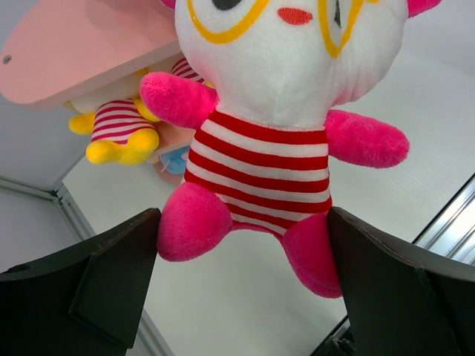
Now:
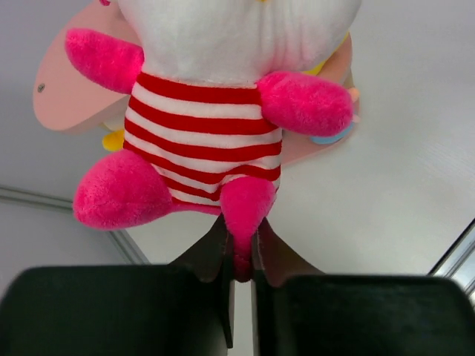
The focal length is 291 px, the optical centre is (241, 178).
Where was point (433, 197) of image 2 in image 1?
[388, 208]
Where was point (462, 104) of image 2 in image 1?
[420, 125]
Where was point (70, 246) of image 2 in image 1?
[24, 232]
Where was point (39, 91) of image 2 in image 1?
[5, 62]
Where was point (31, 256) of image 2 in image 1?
out of view
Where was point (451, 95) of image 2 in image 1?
[412, 115]
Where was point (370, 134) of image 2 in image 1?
hidden
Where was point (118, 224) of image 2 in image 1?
moved
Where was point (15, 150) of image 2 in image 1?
out of view
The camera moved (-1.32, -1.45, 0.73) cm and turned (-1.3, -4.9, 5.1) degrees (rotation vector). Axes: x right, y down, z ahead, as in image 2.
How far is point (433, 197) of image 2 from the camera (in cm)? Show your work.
Same point in image 1: (388, 208)
Lens distortion: small
Without the rotation = (388, 208) rotated by (1.3, 4.9, -5.1) degrees = (422, 188)
Shift in x = 422 − 433 = -11 px
Pixels from centre = 422 − 241 = 181 px
Depth = (focal length × move right − pixels from centre × move ahead) ÷ shift = (291 × (-1.32) − 181 × 0.73) ÷ (-11) = (-384.12 − 132.13) ÷ (-11) = -516.25 ÷ (-11) = 46.9 cm
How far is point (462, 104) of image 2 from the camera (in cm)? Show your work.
Same point in image 1: (420, 125)
Lens distortion: small
Without the rotation = (420, 125) rotated by (1.3, 4.9, -5.1) degrees = (451, 97)
Shift in x = 451 − 462 = -11 px
Pixels from centre = 451 − 241 = 210 px
Depth = (focal length × move right − pixels from centre × move ahead) ÷ shift = (291 × (-1.32) − 210 × 0.73) ÷ (-11) = (-384.12 − 153.3) ÷ (-11) = -537.42 ÷ (-11) = 48.9 cm
